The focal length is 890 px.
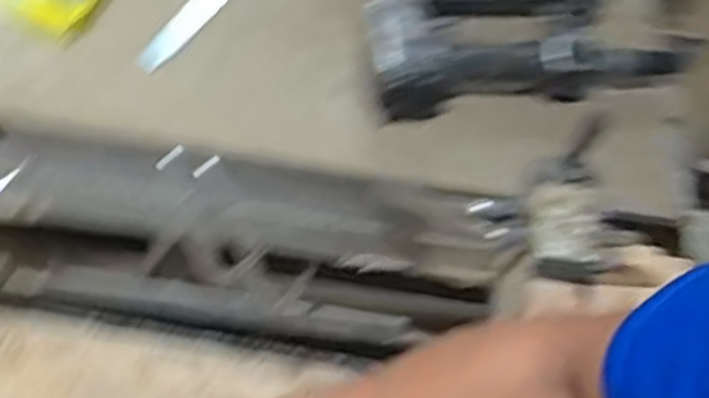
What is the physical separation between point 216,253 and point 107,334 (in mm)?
285

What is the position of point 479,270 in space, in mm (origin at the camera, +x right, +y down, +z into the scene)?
(123, 72, 916)

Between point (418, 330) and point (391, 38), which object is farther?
point (418, 330)

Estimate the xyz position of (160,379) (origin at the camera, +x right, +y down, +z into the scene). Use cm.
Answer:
(-23.9, 22.4, 106.8)

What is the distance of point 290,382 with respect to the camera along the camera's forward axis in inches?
42.95

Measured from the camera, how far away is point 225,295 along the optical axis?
43.12 inches

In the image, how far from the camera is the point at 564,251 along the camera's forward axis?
2.326 feet

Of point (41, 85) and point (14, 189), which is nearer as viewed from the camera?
point (41, 85)

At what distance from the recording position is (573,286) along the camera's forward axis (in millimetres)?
716

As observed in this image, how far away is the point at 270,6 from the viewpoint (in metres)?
0.85

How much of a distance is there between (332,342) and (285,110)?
0.41 m

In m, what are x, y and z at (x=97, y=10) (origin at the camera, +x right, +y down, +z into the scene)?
(-0.236, -0.175, 0.801)

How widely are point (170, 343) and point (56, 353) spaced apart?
143 mm

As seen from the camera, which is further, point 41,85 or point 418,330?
point 418,330

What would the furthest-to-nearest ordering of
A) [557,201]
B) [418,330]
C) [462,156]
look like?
[418,330] > [462,156] > [557,201]

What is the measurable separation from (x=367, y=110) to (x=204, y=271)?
258 mm

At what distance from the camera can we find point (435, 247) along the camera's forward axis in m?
0.90

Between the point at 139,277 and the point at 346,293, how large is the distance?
0.26 m

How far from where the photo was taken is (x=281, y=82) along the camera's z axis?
2.660 ft

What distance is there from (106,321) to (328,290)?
0.932ft

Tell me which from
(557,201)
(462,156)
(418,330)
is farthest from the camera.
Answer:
(418,330)

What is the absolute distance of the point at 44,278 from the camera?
1.09m

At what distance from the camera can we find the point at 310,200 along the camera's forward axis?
809 millimetres
